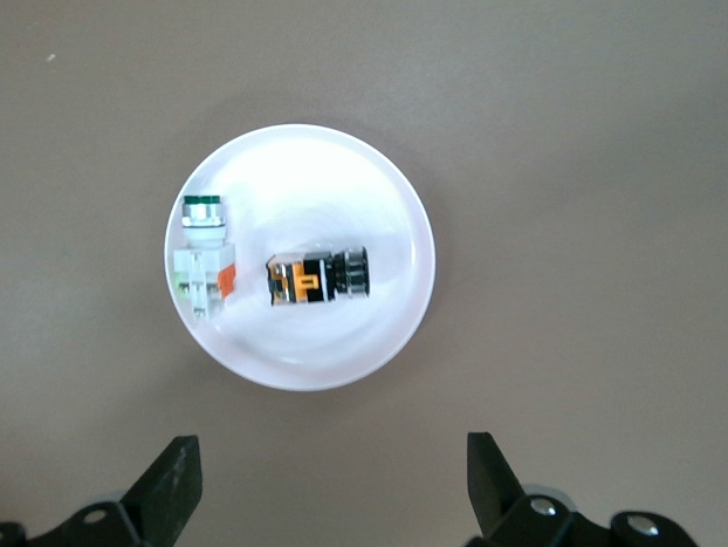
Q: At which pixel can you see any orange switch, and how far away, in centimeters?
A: (318,277), 29.4 cm
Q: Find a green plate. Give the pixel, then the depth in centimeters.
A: The camera can't see the green plate from here.
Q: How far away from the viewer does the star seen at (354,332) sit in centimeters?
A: I don't see any star in this image.
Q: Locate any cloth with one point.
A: I can't find the cloth in this picture.
